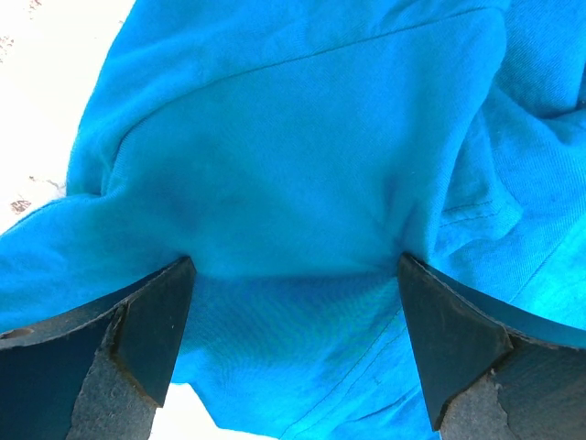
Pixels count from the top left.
What's the distance between the point at column 542, row 114 and the point at column 81, row 366? (in centimetres) -> 16.2 cm
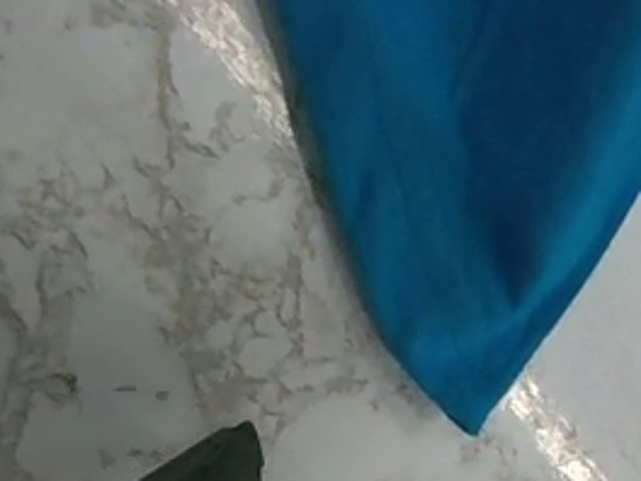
What's the distance between the point at column 438, row 25 and the point at column 285, row 108? (in centimetres) -> 3.0 cm
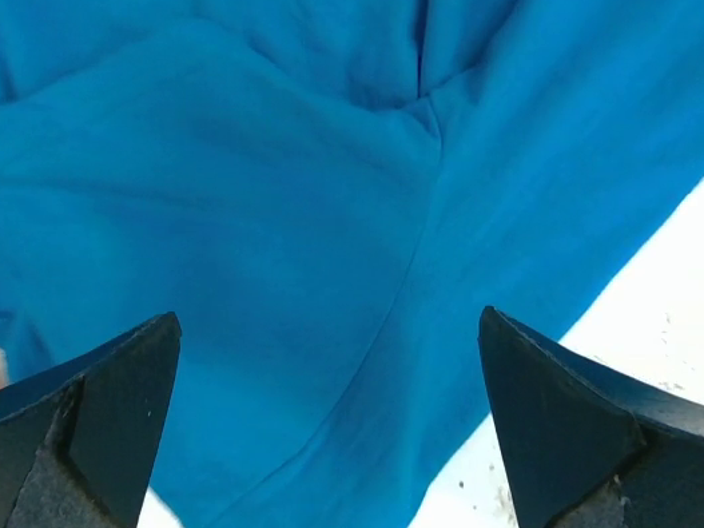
What's the distance between the point at column 343, row 120 and the point at column 302, row 108? (in centimetres) -> 1.6 cm
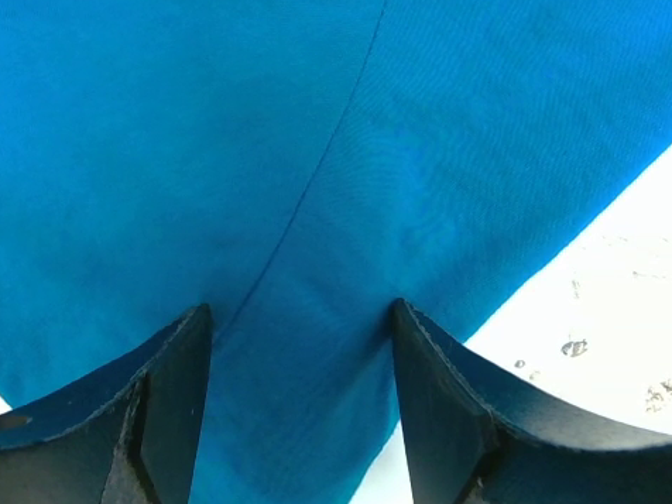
What's the distance between the point at column 470, row 17 and the point at column 349, row 37? (in centimetres) -> 2.9 cm
